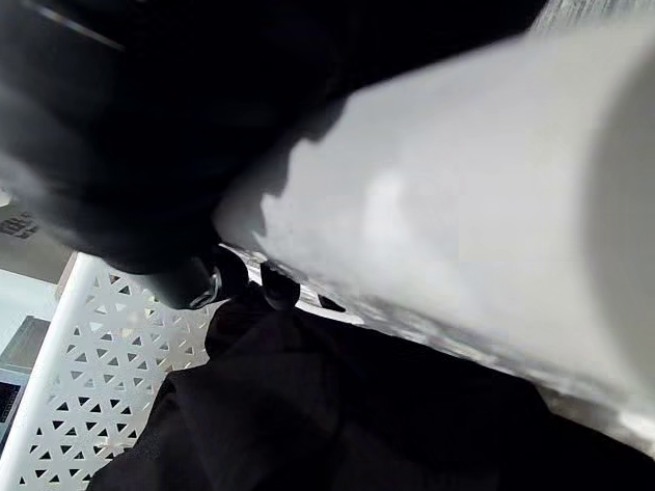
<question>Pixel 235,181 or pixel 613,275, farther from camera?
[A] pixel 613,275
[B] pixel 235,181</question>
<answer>[B]</answer>
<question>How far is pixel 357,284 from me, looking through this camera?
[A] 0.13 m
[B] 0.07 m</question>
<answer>[B]</answer>
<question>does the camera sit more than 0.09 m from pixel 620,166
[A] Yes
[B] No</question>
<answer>[B]</answer>
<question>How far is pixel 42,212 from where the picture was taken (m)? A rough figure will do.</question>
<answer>0.06 m</answer>
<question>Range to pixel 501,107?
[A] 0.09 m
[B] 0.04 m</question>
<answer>[B]</answer>
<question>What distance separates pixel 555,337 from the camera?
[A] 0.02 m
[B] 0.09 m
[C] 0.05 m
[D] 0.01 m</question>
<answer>[C]</answer>
